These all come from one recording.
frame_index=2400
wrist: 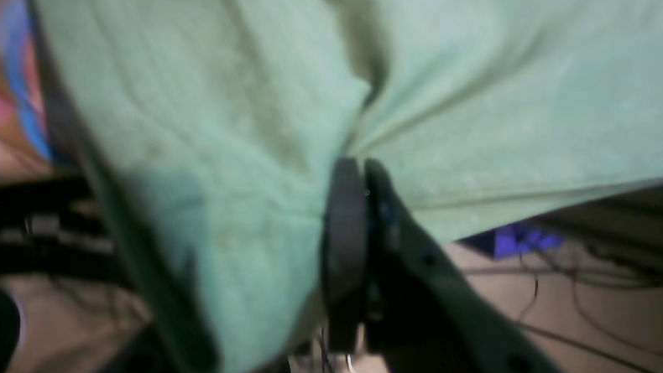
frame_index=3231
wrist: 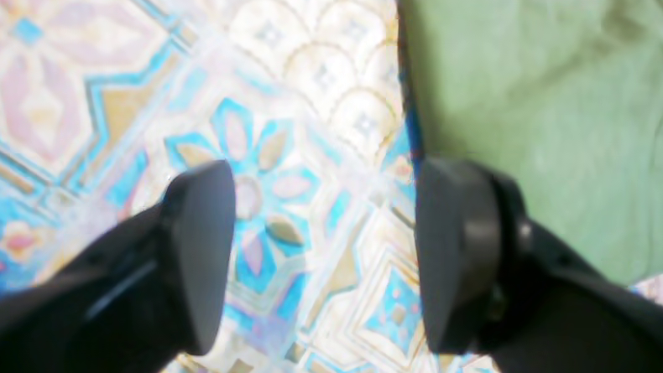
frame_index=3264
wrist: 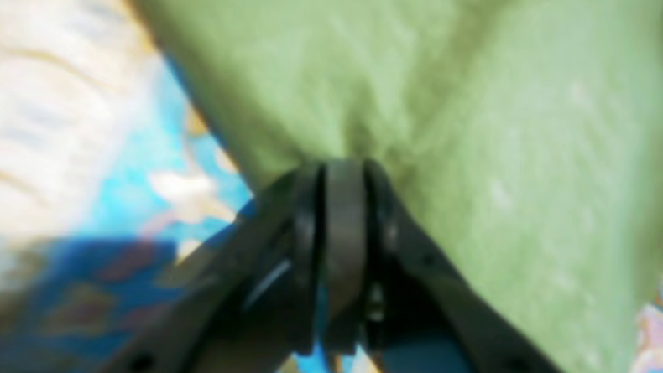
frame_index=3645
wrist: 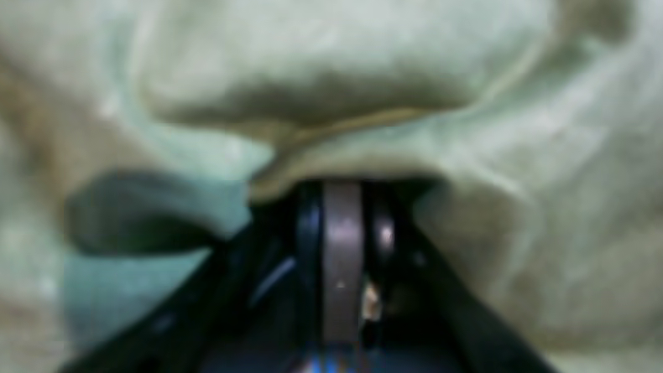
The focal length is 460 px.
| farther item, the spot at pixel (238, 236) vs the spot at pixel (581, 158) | The spot at pixel (581, 158). |
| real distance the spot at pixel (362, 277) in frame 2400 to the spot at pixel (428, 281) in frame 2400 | 2 centimeters. |
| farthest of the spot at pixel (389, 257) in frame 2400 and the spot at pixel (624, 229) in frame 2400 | The spot at pixel (624, 229) in frame 2400. |
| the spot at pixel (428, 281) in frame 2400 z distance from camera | 8 centimeters. |
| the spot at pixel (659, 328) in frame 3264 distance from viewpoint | 20 centimeters. |
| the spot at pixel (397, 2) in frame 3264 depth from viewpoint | 14 centimeters. |
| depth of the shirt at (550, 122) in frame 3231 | 23 centimeters. |
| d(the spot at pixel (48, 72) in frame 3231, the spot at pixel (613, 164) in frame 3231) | 27 centimeters. |
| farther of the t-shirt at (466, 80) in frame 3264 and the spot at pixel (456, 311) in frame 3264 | The t-shirt at (466, 80) in frame 3264. |
